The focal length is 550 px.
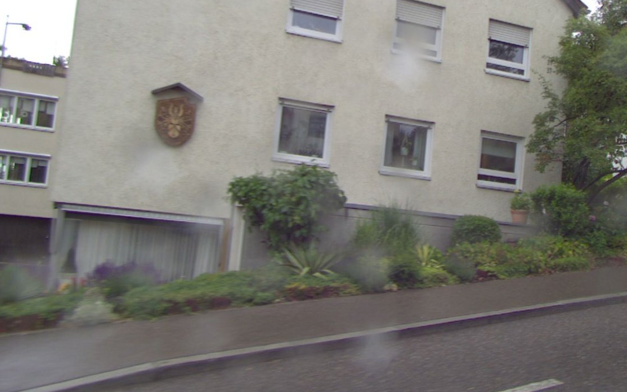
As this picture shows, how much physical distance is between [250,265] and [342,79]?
574 cm

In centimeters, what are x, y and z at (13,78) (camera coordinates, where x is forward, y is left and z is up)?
(2721, 1372, 527)

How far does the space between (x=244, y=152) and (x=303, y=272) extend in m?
5.17

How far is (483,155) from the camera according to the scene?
14.5 meters

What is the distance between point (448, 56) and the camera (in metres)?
12.4

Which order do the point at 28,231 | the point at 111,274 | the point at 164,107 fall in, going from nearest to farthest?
the point at 111,274
the point at 164,107
the point at 28,231

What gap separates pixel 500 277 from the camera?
782cm

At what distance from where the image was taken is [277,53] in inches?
458

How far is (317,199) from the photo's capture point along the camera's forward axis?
8.61 metres

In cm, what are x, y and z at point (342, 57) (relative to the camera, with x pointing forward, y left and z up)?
(1188, -64, 288)

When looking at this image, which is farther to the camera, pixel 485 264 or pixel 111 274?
pixel 485 264

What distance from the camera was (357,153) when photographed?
12.0 metres

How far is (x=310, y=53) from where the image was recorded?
464 inches

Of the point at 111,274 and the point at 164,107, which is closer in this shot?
the point at 111,274

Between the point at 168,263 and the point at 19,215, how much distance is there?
1922 centimetres

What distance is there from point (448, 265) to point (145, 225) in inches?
257

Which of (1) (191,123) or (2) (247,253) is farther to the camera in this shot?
(1) (191,123)

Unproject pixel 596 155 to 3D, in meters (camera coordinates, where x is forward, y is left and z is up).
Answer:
(9.64, -5.23, 0.72)

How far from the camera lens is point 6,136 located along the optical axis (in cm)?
2718

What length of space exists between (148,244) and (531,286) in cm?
741

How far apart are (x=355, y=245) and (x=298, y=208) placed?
0.97 meters

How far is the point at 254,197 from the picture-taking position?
8.26 metres

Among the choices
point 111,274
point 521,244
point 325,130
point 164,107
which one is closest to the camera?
point 111,274
